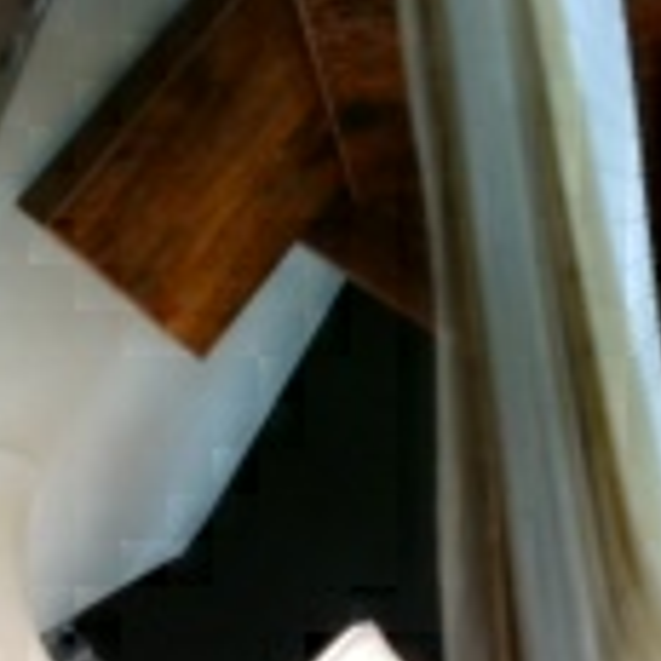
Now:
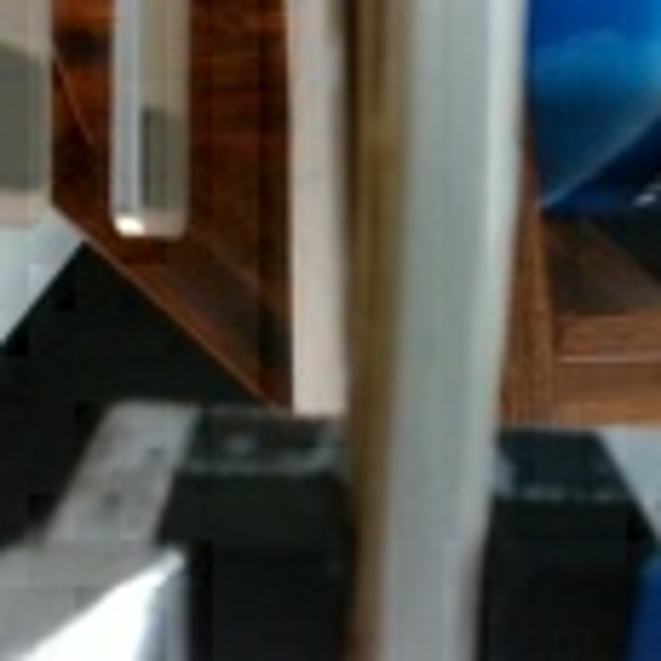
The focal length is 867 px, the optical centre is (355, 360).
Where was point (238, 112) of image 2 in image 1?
hidden
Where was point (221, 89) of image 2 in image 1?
hidden
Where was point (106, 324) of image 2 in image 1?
[367, 363]
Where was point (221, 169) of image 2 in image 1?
hidden
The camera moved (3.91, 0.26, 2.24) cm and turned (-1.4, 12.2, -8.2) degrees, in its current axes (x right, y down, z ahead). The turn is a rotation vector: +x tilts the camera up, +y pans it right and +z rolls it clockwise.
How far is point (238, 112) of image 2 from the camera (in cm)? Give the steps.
Same point in image 1: hidden, so can't triangulate
Depth by eye ≈ 30.9 cm
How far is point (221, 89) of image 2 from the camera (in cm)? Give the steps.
Same point in image 1: hidden, so can't triangulate
Depth by eye ≈ 30.4 cm
